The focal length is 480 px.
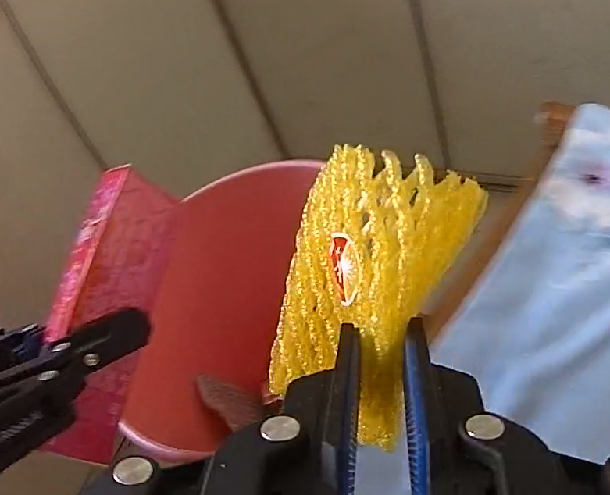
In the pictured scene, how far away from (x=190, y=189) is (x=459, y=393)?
81.9cm

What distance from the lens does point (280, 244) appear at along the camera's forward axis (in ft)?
1.315

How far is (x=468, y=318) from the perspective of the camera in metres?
0.229

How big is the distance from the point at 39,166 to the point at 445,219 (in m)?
0.644

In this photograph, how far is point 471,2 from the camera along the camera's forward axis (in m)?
0.598

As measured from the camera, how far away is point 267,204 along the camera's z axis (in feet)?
1.236

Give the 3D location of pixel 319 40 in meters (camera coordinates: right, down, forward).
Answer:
(0.017, -0.360, 0.788)

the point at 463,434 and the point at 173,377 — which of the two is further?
the point at 173,377

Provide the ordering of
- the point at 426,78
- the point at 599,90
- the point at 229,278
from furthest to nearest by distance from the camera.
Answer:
the point at 426,78 → the point at 599,90 → the point at 229,278

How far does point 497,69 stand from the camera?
66.5 cm

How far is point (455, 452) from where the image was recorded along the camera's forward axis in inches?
2.79

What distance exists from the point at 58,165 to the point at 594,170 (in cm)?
65.9

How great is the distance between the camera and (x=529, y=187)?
10.52 inches

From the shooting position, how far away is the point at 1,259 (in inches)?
22.35

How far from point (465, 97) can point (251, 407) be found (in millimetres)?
598

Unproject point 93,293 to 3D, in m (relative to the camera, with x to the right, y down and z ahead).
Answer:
(-0.093, 0.021, 0.196)

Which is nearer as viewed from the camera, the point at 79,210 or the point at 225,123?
the point at 79,210
